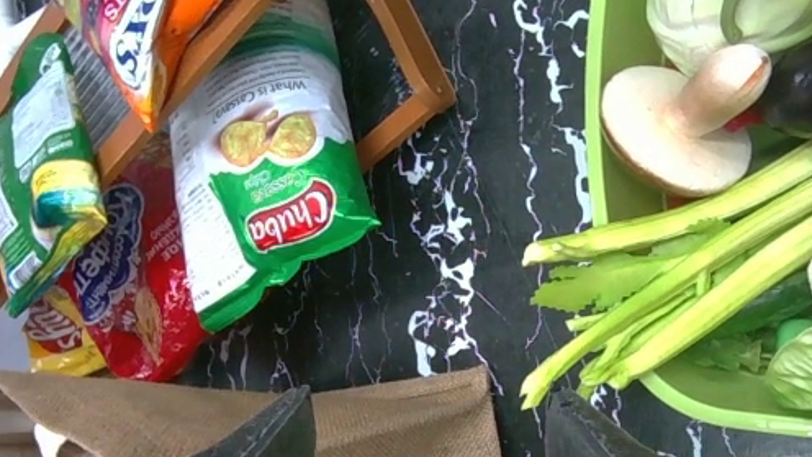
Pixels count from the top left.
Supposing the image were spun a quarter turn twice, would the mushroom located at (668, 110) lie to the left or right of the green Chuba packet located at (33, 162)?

left

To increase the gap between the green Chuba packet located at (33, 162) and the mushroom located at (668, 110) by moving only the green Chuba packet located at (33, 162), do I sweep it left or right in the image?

left

